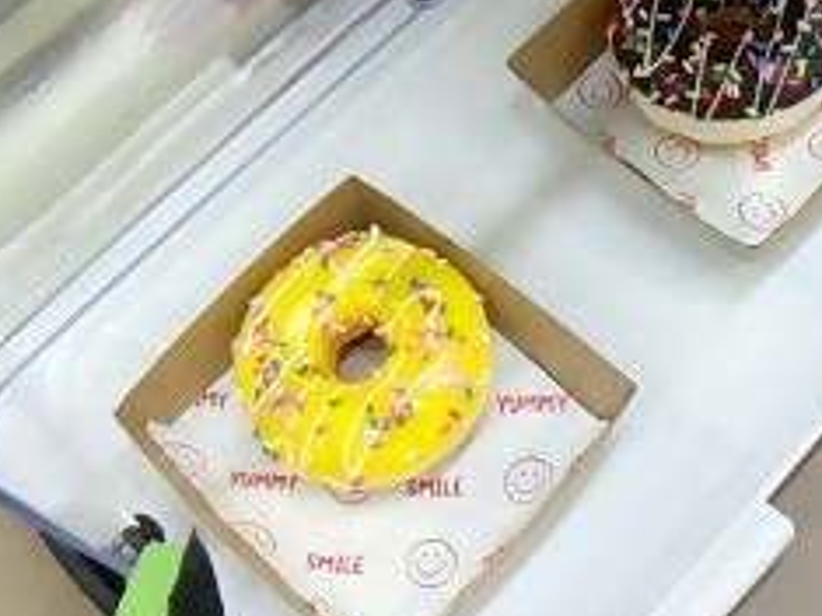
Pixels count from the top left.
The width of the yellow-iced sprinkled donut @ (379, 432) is 8.8 cm.
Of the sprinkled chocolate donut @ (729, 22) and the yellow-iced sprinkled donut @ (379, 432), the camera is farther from the sprinkled chocolate donut.
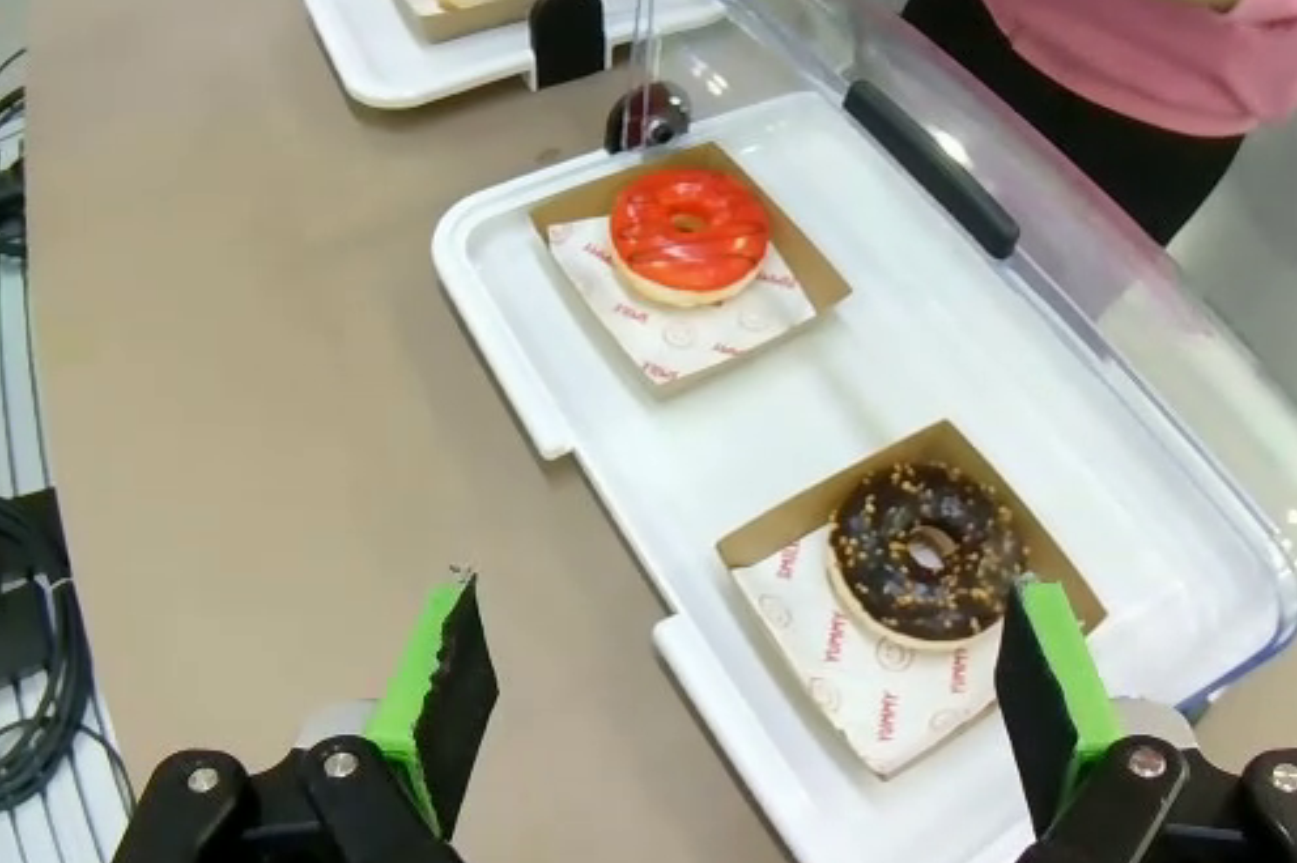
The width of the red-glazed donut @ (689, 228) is 8.6 cm.
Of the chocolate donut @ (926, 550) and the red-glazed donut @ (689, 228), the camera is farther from the red-glazed donut.
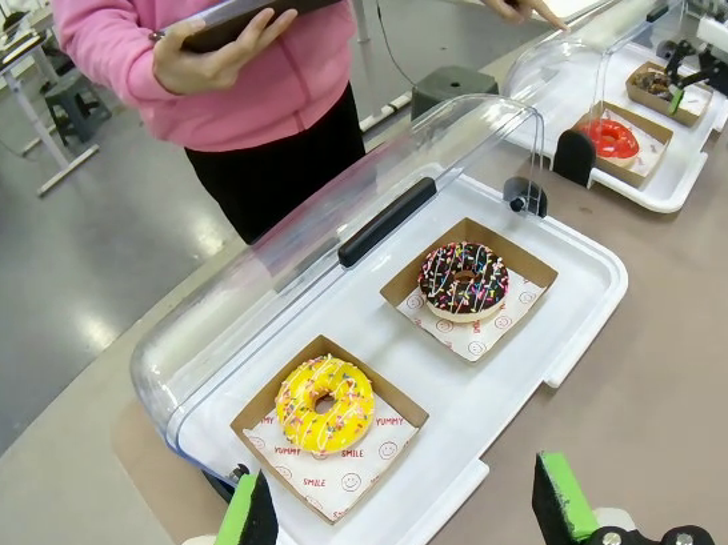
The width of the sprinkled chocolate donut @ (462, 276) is 9.0 cm.
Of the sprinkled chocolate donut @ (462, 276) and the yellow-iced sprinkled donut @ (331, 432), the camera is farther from the sprinkled chocolate donut.
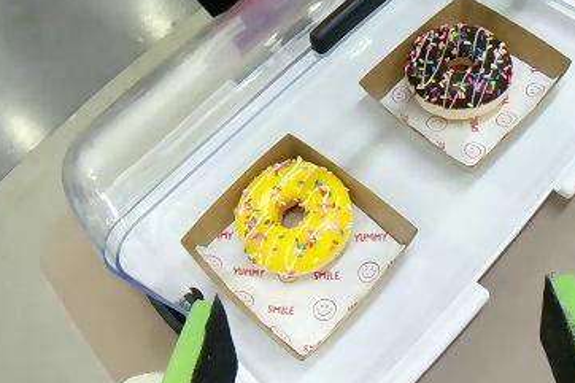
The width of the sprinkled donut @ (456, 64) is 9.2 cm.
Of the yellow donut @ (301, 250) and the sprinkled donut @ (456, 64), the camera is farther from the sprinkled donut.
